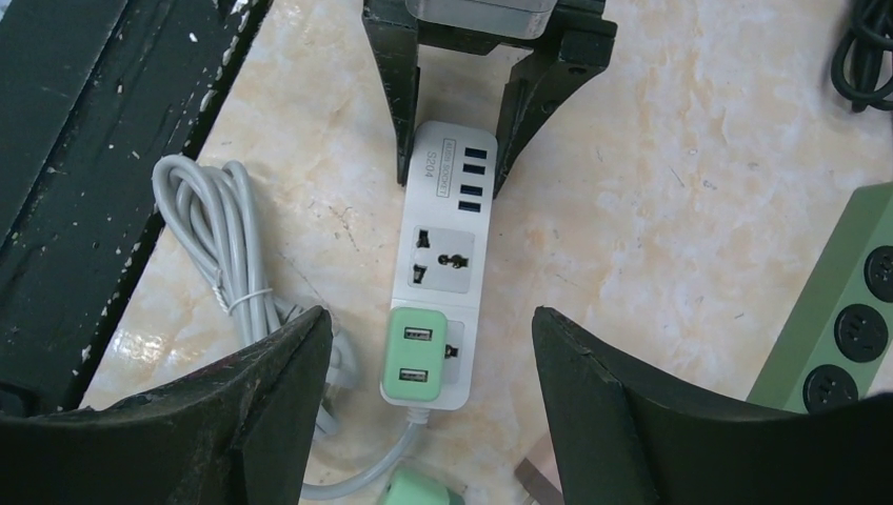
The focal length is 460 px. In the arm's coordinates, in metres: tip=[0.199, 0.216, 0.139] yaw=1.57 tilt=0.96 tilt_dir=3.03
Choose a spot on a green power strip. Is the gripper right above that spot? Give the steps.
Green power strip: pixel (826, 357)
Spot straight below the gripper: (417, 312)
Offset right in the image ≈ 0.259 m
Offset up in the image ≈ -0.031 m
Image right, in the arm's axes = (cos(yaw), sin(yaw)) = (cos(1.57), sin(1.57)) = (0.001, 1.000)
Image up, in the arm's axes = (-sin(yaw), cos(yaw)) = (-1.000, 0.001)
Move = offset right * image right + offset up * image up = 0.259 * (0.001, 1.000) + (-0.031) * (-1.000, 0.001) = (0.031, 0.259) m
New position = tip + move = (0.199, 0.216) + (0.031, 0.259) = (0.230, 0.475) m
Length of the move = sqrt(0.031^2 + 0.259^2) = 0.261 m
Lined up (within 0.02 m)? 0.261 >= 0.02, so no
